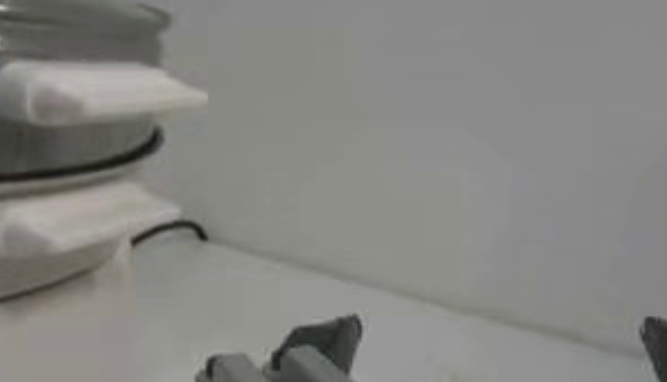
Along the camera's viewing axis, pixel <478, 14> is 606 millimetres out.
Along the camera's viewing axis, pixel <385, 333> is 594 millimetres out.
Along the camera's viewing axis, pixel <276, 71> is 693 millimetres out.
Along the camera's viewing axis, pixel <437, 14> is 622 millimetres out.
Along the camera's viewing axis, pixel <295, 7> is 676 millimetres out.
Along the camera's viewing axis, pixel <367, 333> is 591 millimetres out.
